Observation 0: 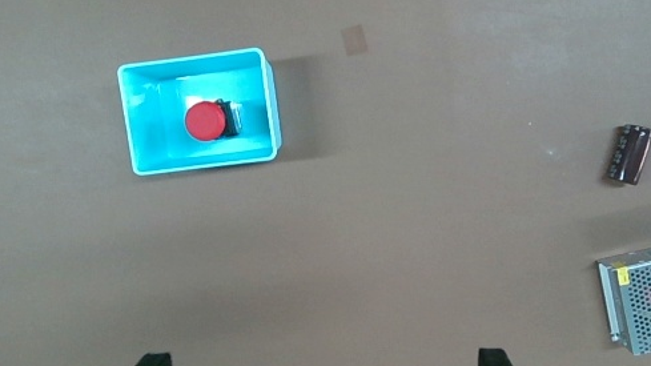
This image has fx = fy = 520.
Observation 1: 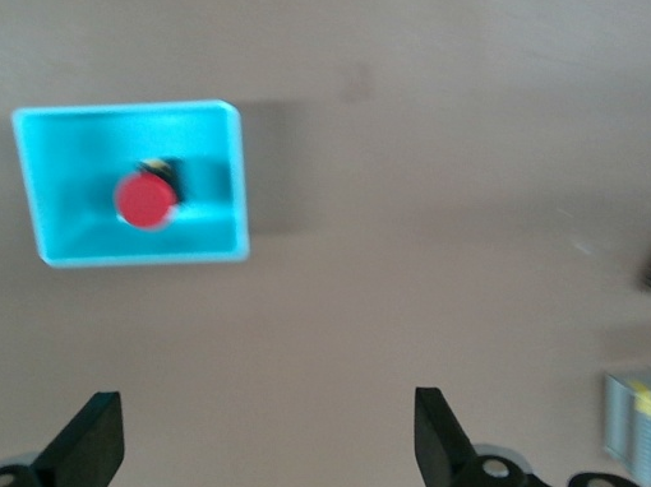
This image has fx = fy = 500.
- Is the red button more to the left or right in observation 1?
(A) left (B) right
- A
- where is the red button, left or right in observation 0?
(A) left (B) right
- A
